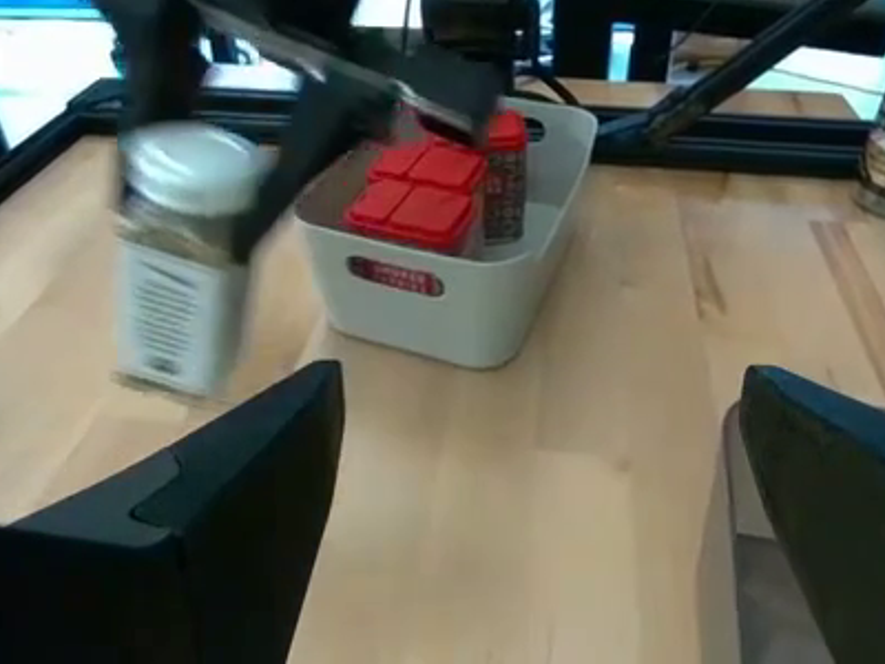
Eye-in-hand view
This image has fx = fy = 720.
If this photo were printed on thin paper and viewed from the printed side, on which side would the white-capped jar be: left or right? -> left
Suppose the lens faces south horizontally: is the white-capped jar more to the west or east of the image centre? -> east
